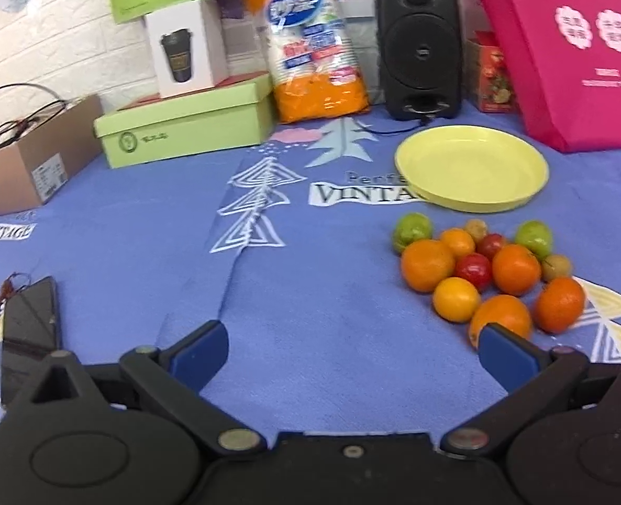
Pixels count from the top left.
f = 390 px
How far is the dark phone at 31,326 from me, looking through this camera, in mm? Approximately 316mm.
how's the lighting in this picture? bright and fairly even
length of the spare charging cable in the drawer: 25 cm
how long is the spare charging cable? 25 cm
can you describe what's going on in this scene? a black gripper is reaching over a table with a blue patterned cloth, where a pile of small round fruits sits near an empty plate. boxes, a bag of something, a black speaker and a bright pink bag are lined up towards the back. a dark phone-like device lies on the left side.
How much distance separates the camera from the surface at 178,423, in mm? The depth is 68mm.
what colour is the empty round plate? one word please yellow
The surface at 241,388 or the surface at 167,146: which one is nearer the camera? The surface at 241,388 is closer to the camera.
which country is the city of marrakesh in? marrakesh is in morocco.
